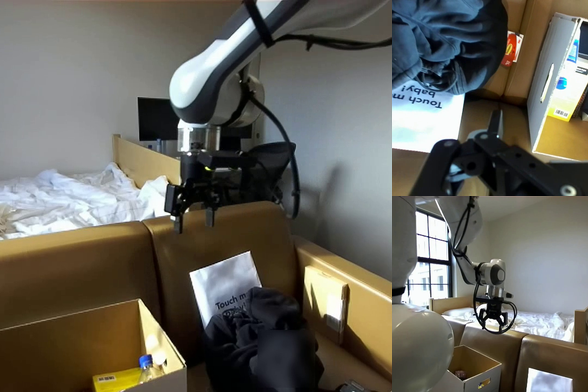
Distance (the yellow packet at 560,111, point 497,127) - 545 millimeters
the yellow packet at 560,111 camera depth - 626 millimeters
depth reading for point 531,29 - 629 millimeters
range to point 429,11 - 468 millimeters
